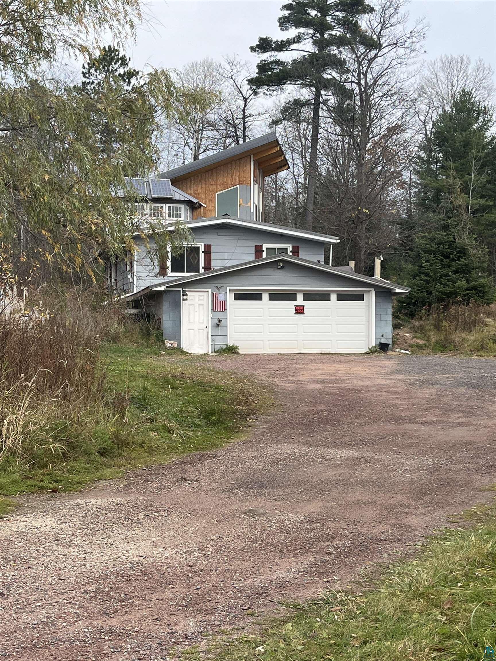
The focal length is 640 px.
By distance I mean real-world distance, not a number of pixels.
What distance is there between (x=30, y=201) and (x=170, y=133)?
33.2 m

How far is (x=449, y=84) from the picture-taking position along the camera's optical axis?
39.1m

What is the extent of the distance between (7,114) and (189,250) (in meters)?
15.3

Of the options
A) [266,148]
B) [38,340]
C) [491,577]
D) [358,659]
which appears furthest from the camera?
[266,148]

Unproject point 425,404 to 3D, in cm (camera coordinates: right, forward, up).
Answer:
(308, 1110, -129)

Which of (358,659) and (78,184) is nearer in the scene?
(358,659)

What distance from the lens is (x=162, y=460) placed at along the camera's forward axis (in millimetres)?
7281

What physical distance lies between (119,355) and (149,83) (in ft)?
29.9

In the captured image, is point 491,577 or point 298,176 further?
point 298,176

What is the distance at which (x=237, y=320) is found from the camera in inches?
846

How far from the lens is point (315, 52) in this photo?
32156mm

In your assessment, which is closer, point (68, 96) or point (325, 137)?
point (68, 96)

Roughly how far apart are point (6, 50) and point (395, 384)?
9.53m

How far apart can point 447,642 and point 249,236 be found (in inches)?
846

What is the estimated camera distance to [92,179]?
320 inches

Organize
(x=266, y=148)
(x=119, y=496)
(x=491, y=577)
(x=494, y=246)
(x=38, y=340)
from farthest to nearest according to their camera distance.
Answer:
(x=494, y=246) → (x=266, y=148) → (x=38, y=340) → (x=119, y=496) → (x=491, y=577)

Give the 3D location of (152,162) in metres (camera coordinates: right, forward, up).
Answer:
(-1.38, 9.26, 2.43)

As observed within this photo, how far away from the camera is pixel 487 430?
891 cm

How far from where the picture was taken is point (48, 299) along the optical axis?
8.50 metres

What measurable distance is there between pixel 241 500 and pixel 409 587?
2.31 m

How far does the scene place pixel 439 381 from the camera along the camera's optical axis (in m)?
14.2

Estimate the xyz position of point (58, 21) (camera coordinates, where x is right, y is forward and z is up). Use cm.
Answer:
(-252, 850, 410)

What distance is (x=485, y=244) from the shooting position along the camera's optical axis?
3288cm
